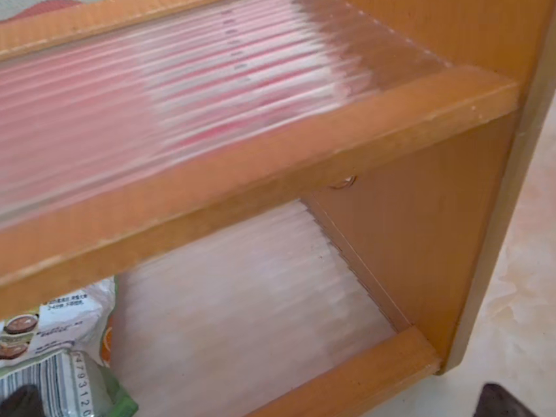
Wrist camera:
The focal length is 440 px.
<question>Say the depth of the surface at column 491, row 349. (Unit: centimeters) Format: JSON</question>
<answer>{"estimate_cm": 24.0}</answer>
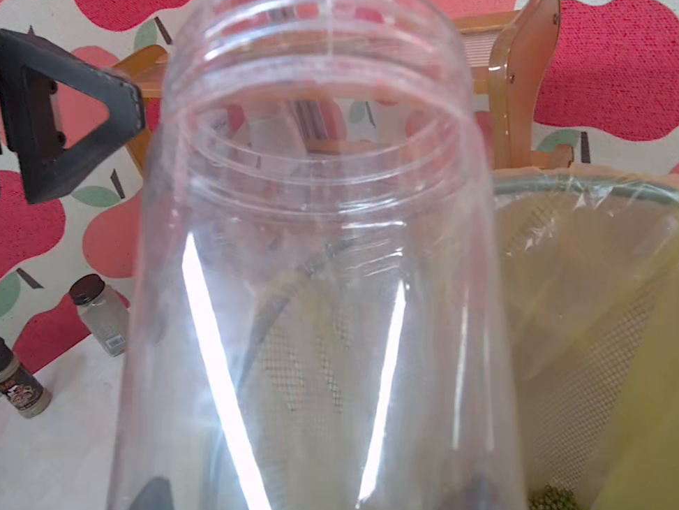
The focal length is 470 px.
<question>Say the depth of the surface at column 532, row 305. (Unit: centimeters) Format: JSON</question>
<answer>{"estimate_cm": 25.1}</answer>
